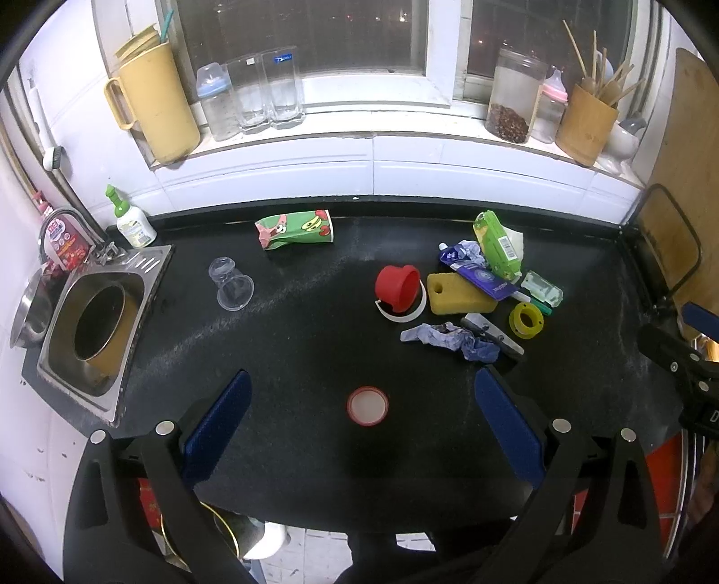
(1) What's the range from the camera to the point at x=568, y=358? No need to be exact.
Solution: 35 cm
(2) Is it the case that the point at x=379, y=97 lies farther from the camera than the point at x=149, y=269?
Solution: No
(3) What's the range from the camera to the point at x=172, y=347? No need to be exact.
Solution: 39 cm
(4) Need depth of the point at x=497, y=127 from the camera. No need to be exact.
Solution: 36 cm
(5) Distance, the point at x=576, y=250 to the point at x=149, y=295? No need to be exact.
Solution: 90 cm
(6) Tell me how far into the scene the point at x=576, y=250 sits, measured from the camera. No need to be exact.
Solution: 47 cm
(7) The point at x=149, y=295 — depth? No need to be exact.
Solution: 44 cm
